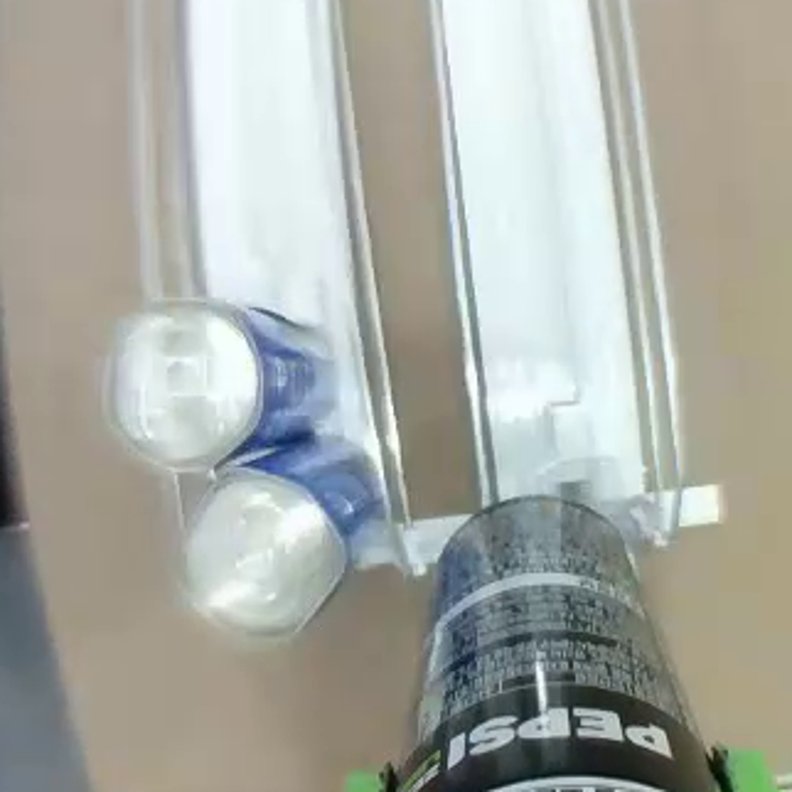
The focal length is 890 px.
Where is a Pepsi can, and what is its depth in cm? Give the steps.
Position in the image: (212, 380)
Edge pixels: (220, 303), (220, 461)
Span in pixels = 461 - 303 = 158 px
True span ≈ 4.6 cm
Depth = focal length × true span / span in pixels = 890 × 4.6 / 158 = 25.9 cm
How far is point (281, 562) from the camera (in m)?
0.254
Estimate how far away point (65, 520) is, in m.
0.388
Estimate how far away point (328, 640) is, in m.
0.404
